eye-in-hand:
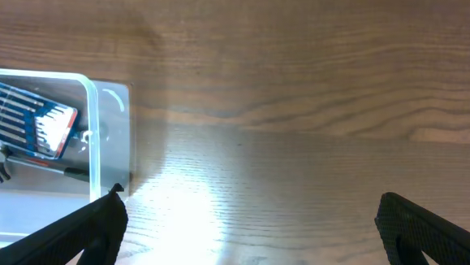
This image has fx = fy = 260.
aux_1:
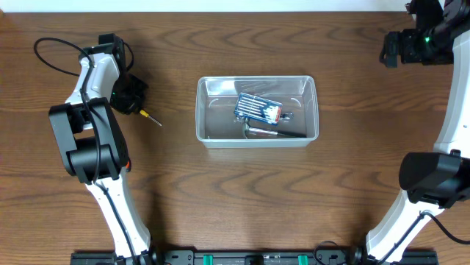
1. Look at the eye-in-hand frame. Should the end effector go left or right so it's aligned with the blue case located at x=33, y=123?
That's left.
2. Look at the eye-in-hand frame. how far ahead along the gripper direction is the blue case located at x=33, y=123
23.5 cm.
